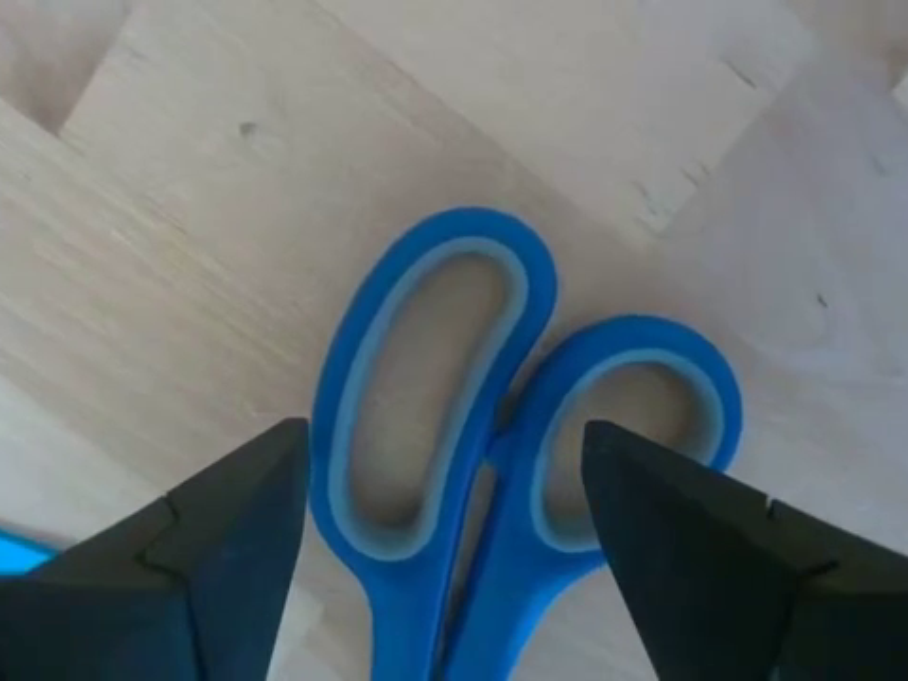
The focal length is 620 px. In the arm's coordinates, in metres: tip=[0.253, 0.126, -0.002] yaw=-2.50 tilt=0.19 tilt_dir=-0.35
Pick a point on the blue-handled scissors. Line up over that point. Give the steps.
Blue-handled scissors: at (498, 445)
Going straight down, the gripper lands at: (462, 430)
Offset right in the picture ~ 0.007 m
Offset up in the picture ~ -0.003 m
Picture right, in the arm's axes = (cos(yaw), sin(yaw)) = (cos(-2.50), sin(-2.50)) = (-0.801, -0.598)
Picture up, in the arm's axes = (-sin(yaw), cos(yaw)) = (0.598, -0.801)
Move = offset right * picture right + offset up * picture up = 0.007 * (-0.801, -0.598) + (-0.003) * (0.598, -0.801) = (-0.007, -0.002) m
Goal = tip + move = (0.253, 0.126) + (-0.007, -0.002) = (0.246, 0.124) m
Distance to move = sqrt((-0.007)**2 + (-0.002)**2) = 0.007 m
Lined up before the move (within 0.02 m)? 0.007 < 0.02, so yes
